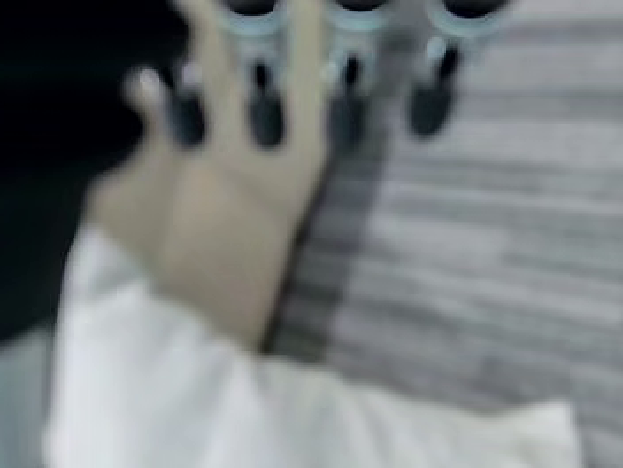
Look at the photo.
Prompt: Camera distance of the spot at pixel x=455, y=66 (m)? No need to be exact.
Response: 0.13m

Prompt: For the spot at pixel x=445, y=59 and the spot at pixel x=137, y=64, which is farther from the camera?
Response: the spot at pixel x=445, y=59

Prompt: Tell me the distance from the camera to the spot at pixel x=39, y=307. (in m) No need to be exact.
Response: 0.07m

Prompt: Quick one: the spot at pixel x=282, y=7 or the spot at pixel x=358, y=128, which is farther out from the camera?
Response: the spot at pixel x=358, y=128

Prompt: So how far is the spot at pixel x=445, y=59 from the spot at pixel x=282, y=7 (m)? No need to be exact.
Response: 0.04m

Prompt: Estimate depth: the spot at pixel x=230, y=6. (in m) No need to be exact.
Response: 0.13m

